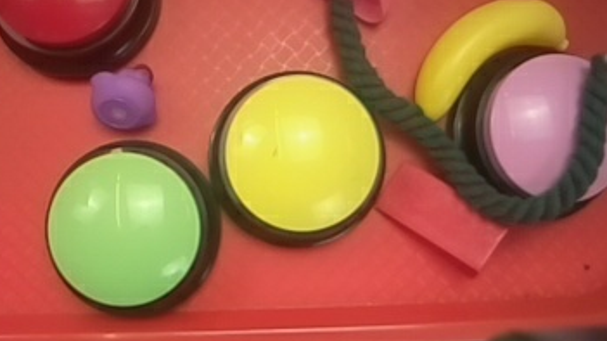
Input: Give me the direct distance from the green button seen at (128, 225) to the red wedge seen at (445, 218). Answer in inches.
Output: 6.0 in
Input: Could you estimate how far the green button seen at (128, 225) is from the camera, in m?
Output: 0.254 m
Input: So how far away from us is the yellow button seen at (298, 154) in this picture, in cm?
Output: 25.7 cm
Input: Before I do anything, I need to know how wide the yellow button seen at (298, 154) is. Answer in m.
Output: 0.082 m
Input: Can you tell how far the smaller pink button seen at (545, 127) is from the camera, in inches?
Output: 10.2 in
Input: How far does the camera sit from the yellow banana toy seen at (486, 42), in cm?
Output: 26.9 cm
